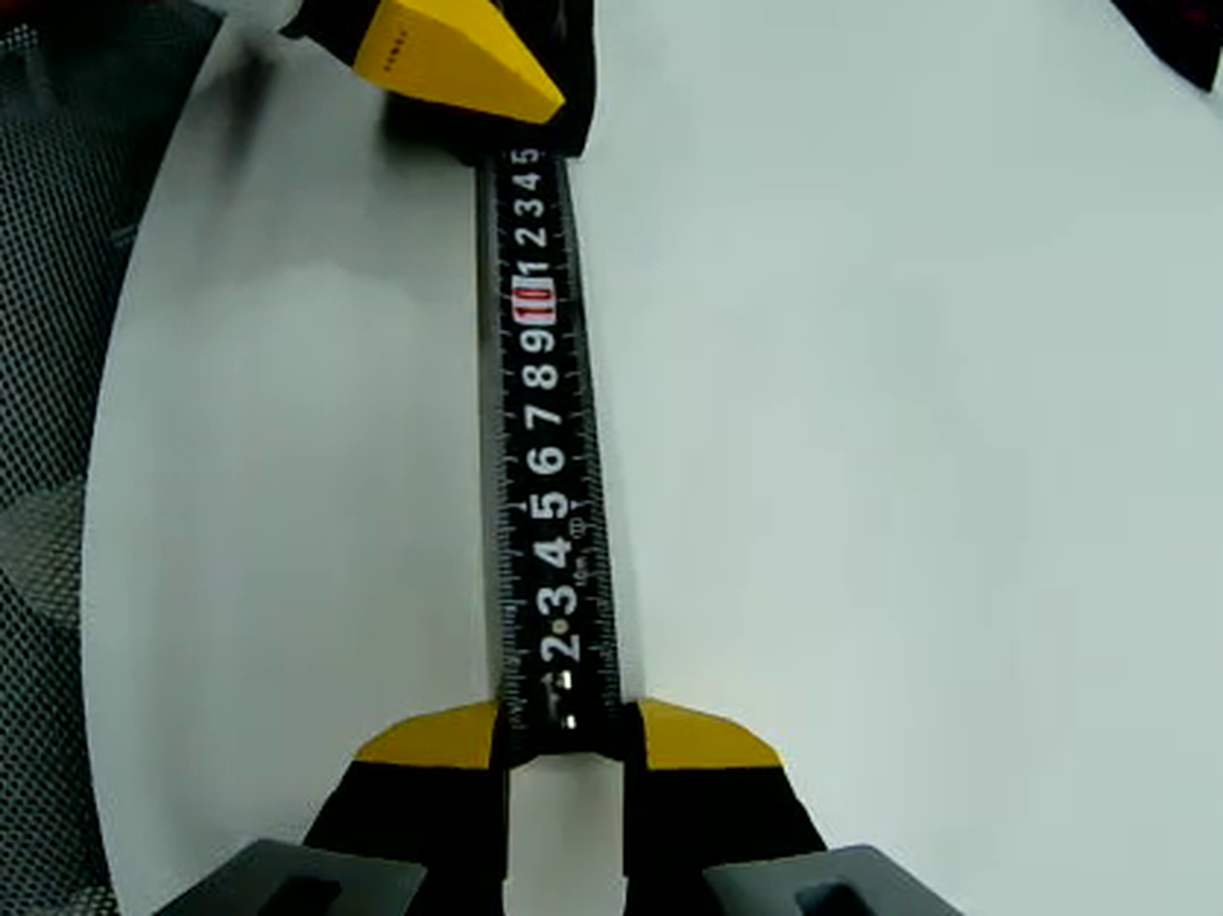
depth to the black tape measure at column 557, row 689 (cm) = 10.7
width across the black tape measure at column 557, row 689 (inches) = 0.9
